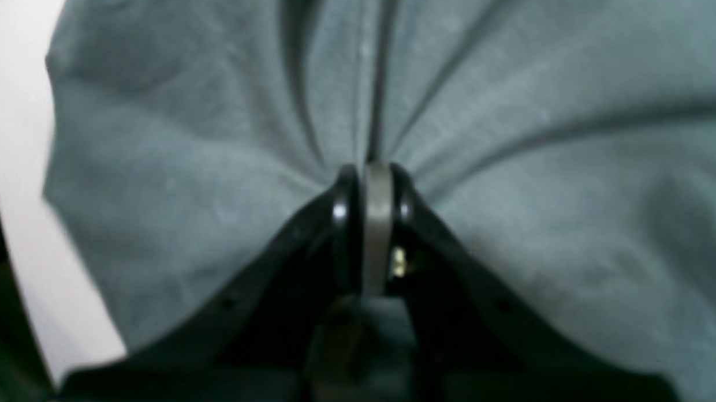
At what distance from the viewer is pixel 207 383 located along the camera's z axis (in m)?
0.039

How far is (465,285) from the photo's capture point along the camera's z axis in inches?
2.65

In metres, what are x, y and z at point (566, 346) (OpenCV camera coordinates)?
(0.036, 0.025, 0.053)

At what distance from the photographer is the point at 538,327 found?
57 millimetres

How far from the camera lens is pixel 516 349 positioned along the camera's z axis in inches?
2.06

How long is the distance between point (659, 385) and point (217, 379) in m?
0.058

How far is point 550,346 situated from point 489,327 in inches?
0.40

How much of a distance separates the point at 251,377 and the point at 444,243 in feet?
0.181

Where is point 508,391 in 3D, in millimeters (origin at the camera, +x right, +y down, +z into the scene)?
(19, 24, 39)

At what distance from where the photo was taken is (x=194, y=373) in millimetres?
41

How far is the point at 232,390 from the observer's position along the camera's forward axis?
0.129 feet

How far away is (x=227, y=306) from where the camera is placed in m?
0.062

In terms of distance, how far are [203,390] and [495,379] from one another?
37mm

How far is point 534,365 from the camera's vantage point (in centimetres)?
4.9

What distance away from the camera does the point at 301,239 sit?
0.082m

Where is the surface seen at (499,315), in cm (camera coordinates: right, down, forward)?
(2.8, 2.2, 6.0)
